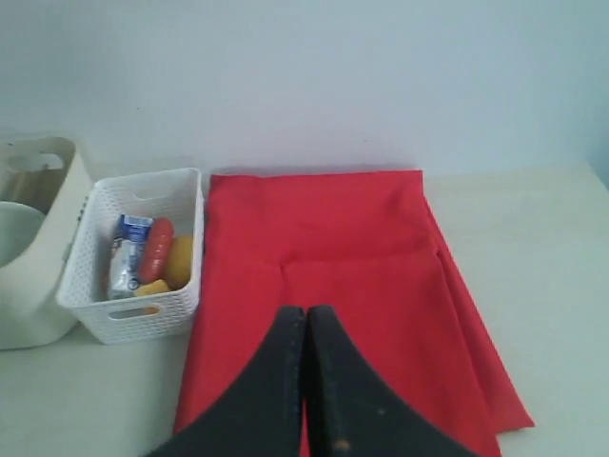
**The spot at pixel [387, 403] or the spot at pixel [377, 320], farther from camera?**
spot at pixel [377, 320]

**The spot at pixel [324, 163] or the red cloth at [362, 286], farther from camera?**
spot at pixel [324, 163]

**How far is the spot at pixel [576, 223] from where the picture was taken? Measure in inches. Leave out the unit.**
24.8

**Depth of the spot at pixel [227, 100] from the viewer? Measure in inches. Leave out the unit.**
24.1

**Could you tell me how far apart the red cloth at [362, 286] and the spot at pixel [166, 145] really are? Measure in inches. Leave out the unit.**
13.2

